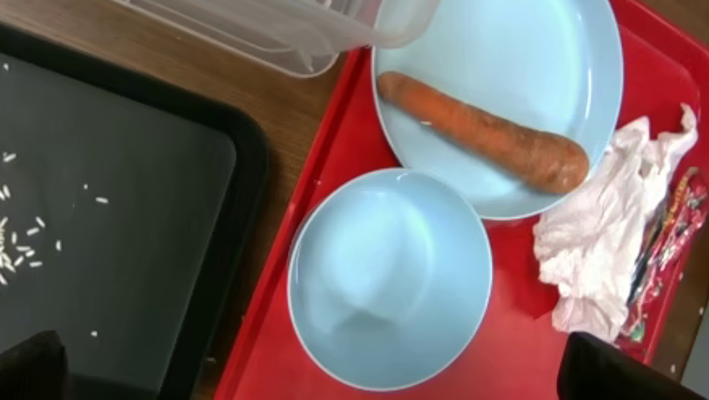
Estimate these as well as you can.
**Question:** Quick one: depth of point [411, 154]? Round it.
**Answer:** 32 cm

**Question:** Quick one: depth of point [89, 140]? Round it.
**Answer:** 26 cm

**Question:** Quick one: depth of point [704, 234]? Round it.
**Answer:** 44 cm

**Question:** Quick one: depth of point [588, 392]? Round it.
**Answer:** 9 cm

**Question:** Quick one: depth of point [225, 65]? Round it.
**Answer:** 29 cm

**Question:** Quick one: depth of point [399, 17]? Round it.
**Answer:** 22 cm

